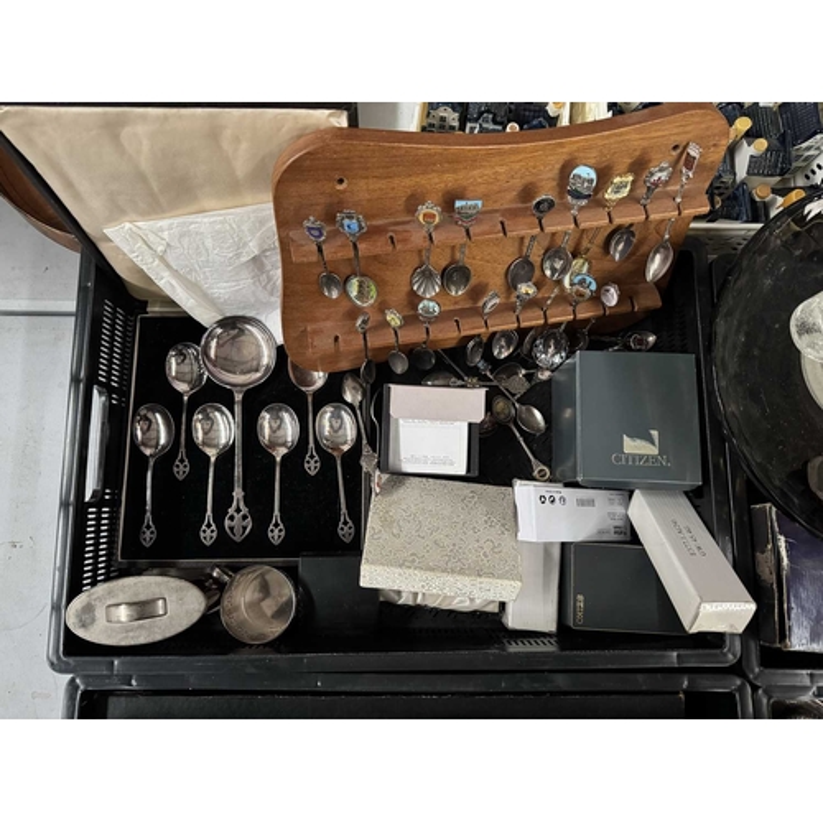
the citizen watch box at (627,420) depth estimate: 78 cm
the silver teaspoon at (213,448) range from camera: 89 cm
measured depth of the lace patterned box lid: 78 cm
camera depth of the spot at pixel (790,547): 73 cm
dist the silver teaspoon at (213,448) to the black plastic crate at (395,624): 24 cm
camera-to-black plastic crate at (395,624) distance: 84 cm
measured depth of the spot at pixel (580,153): 67 cm
